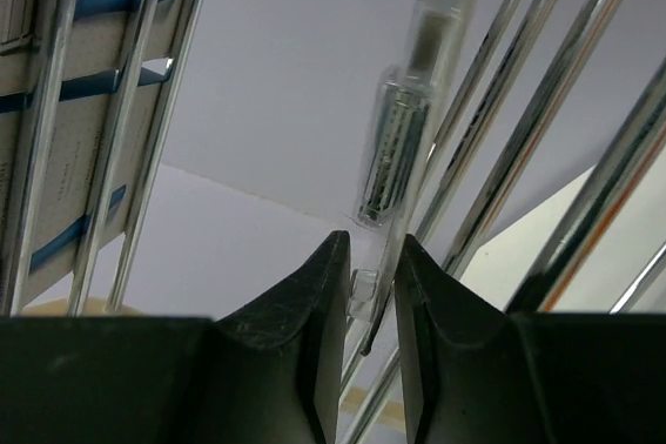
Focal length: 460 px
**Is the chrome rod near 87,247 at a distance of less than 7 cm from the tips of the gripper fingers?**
no

